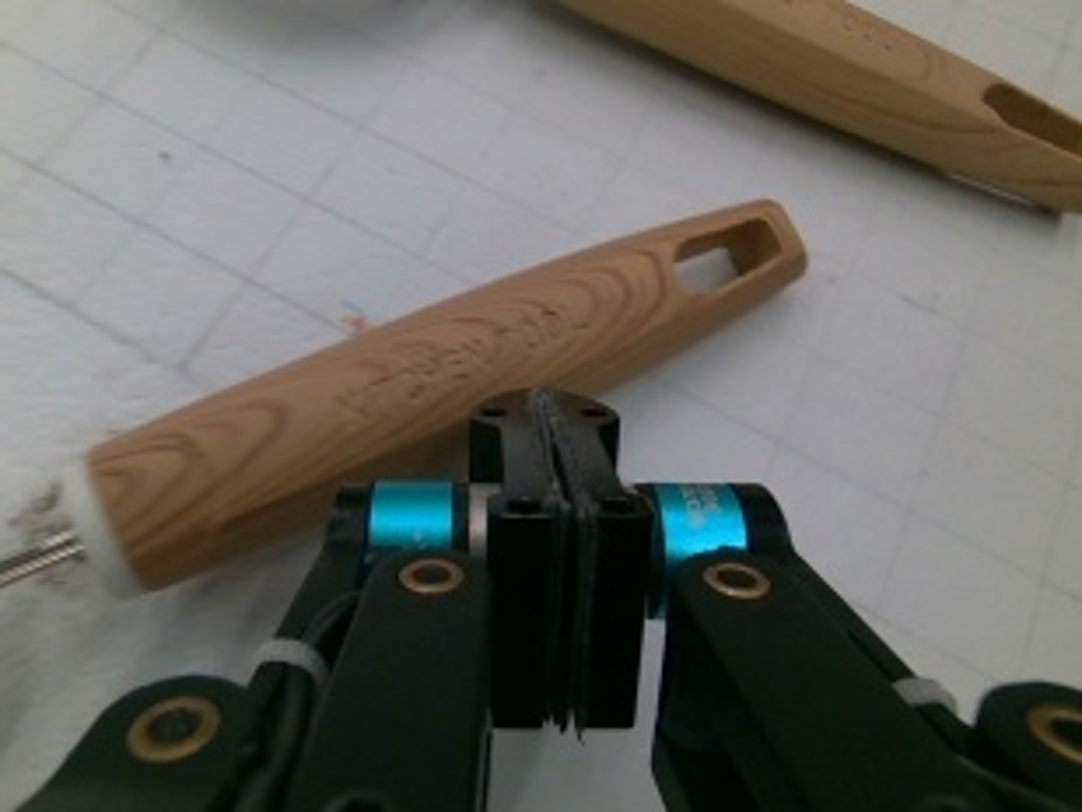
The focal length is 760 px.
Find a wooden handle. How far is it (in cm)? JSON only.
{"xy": [456, 376], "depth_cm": 10.2}
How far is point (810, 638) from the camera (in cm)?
6.0
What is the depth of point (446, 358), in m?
0.106
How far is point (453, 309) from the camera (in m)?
0.112
